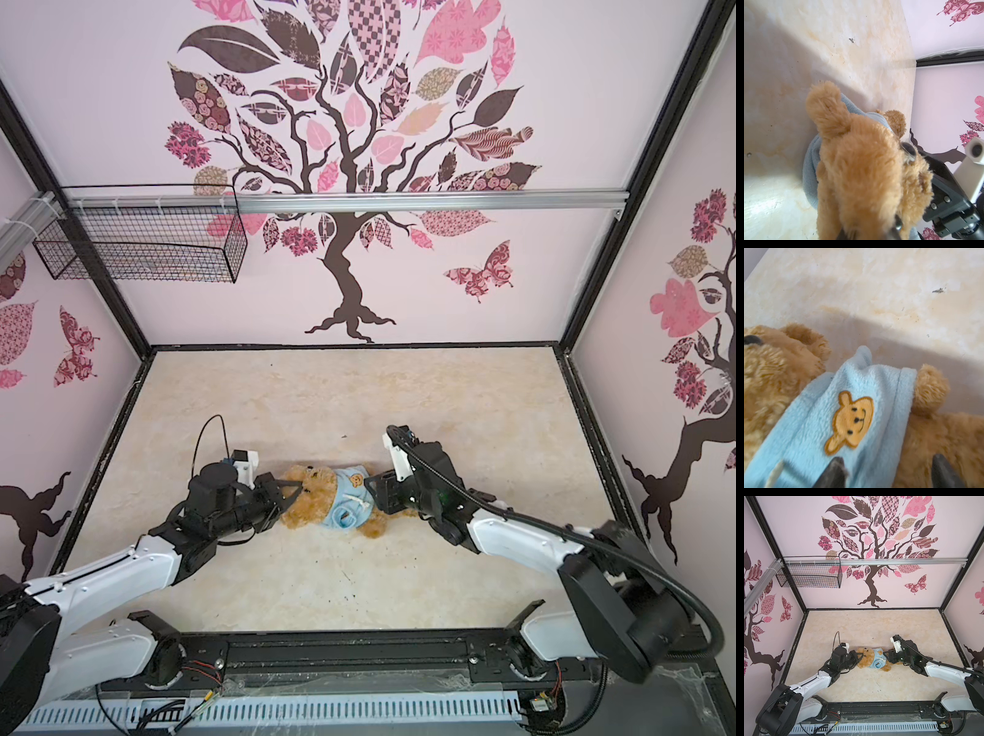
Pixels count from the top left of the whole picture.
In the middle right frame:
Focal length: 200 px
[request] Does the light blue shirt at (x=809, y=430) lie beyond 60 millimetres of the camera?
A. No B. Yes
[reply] B. Yes
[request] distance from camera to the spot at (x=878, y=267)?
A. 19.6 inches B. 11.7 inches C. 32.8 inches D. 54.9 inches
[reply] B. 11.7 inches
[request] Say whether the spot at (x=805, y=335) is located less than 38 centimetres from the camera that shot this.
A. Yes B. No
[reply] A. Yes
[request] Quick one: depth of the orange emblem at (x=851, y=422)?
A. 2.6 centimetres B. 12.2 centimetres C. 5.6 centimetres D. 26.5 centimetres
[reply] B. 12.2 centimetres
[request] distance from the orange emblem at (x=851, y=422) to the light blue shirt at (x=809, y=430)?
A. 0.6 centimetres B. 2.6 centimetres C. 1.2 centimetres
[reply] B. 2.6 centimetres
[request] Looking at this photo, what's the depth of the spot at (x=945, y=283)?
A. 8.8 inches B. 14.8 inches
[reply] A. 8.8 inches
